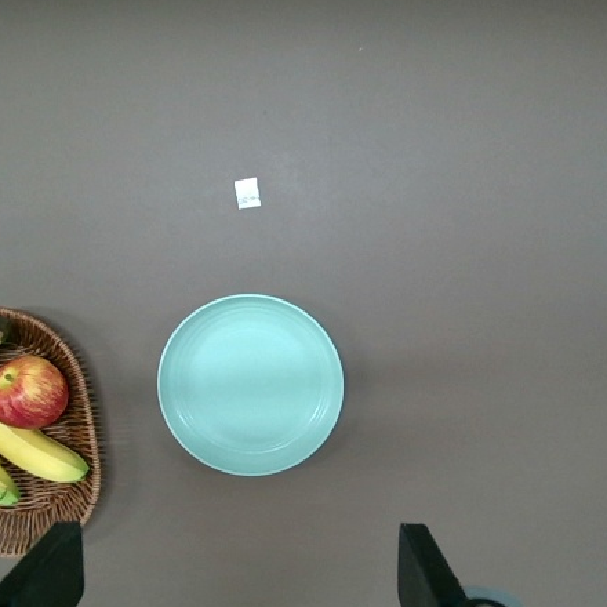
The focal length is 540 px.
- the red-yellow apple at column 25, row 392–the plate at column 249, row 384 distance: 23 cm
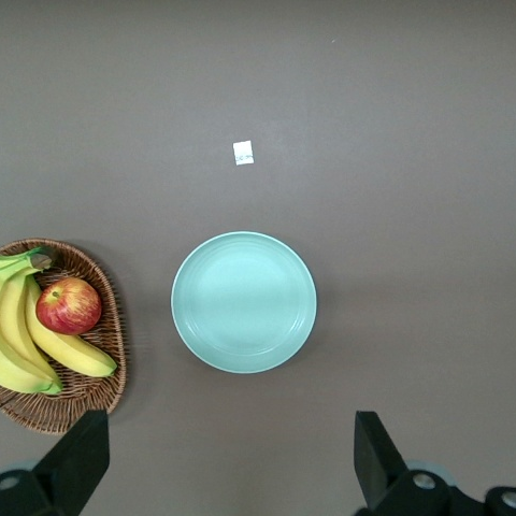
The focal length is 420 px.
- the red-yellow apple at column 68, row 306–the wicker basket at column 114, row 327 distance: 8 cm
